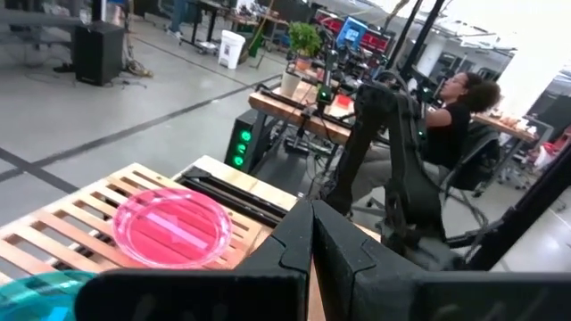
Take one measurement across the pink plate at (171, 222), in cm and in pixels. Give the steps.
Actual span ≈ 15.3 cm
Opposite edges: (113, 226), (231, 231)
Span in pixels = √((231 - 113)² + (231 - 226)²) = 118 px
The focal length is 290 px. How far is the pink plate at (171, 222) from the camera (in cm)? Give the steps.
Depth = focal length · actual span / span in pixels = 290 · 15.3 / 118 = 37.6 cm
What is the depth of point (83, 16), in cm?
336.6
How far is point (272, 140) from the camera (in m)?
2.677
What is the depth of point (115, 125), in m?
2.561
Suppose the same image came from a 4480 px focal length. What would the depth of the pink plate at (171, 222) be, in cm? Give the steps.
Depth = focal length · actual span / span in pixels = 4480 · 15.3 / 118 = 580.9 cm
